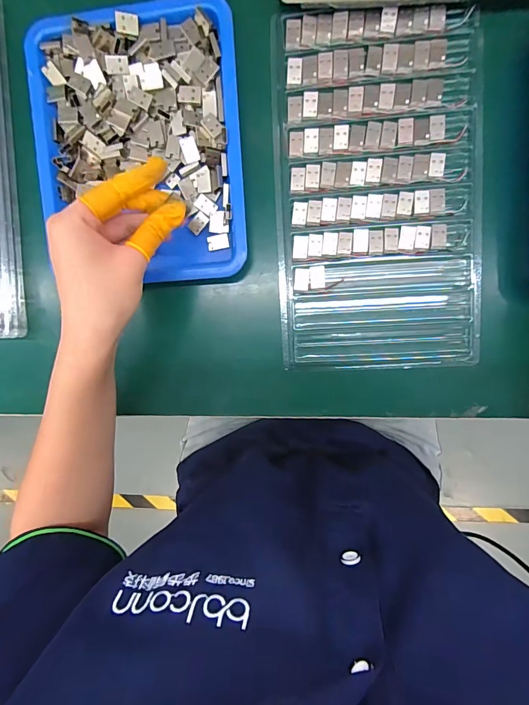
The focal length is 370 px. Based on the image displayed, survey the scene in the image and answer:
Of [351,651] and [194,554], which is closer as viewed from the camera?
[351,651]

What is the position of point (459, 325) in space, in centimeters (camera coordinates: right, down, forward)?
(16.5, -2.2, 32.2)

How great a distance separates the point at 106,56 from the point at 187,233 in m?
0.148

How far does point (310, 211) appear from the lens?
323 mm

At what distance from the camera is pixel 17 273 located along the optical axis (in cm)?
34.6

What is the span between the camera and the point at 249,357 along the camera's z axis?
0.350 meters

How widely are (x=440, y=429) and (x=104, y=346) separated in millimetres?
1065

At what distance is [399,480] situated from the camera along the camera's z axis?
330 millimetres

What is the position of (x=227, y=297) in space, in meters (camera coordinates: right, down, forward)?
(-0.035, -0.050, 0.348)

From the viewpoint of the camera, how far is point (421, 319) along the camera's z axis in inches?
12.84

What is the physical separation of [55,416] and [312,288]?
0.228 meters

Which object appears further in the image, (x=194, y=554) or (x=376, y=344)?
(x=376, y=344)

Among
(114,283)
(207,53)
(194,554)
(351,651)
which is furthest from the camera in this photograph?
(207,53)

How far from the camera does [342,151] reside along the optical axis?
0.318 m

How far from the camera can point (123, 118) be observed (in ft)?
1.023

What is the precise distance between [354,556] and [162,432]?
0.560 m

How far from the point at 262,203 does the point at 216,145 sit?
0.195 ft

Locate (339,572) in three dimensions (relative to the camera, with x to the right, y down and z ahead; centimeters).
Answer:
(4.0, 11.8, 19.8)

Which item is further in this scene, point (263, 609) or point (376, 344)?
point (376, 344)

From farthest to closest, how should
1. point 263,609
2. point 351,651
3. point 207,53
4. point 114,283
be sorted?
point 207,53 > point 114,283 > point 263,609 > point 351,651

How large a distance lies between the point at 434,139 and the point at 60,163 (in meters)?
0.311

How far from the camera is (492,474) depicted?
1.022 metres

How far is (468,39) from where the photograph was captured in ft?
1.003
